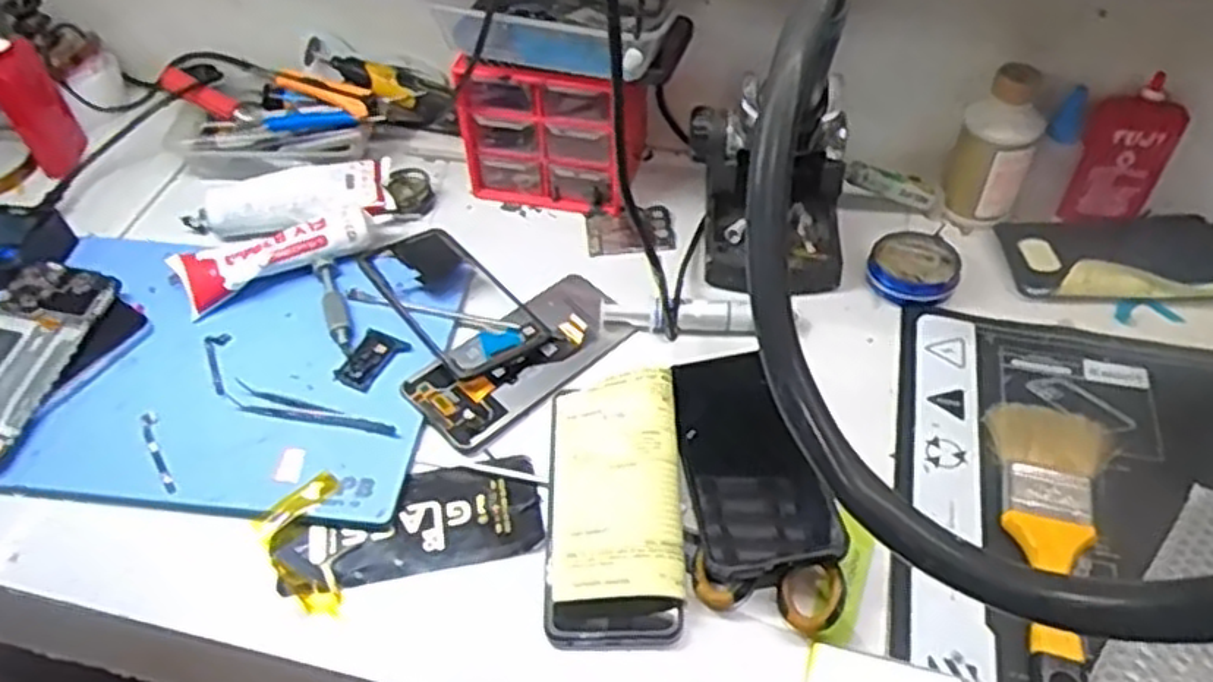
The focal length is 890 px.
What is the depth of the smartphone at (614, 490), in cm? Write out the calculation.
Edges: (613, 374), (613, 649)
True size parallel to the image plane ≈ 16.0 cm
Apparent size = 649 - 374 = 275 px
Distance from the camera = focal length × true size / apparent size = 890 × 16.0 / 275 = 51.8 cm
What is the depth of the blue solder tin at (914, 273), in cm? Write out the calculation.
Edges: (865, 268), (961, 268)
True size parallel to the image plane ≈ 6.8 cm
Apparent size = 961 - 865 = 96 px
Distance from the camera = focal length × true size / apparent size = 890 × 6.8 / 96 = 63.0 cm
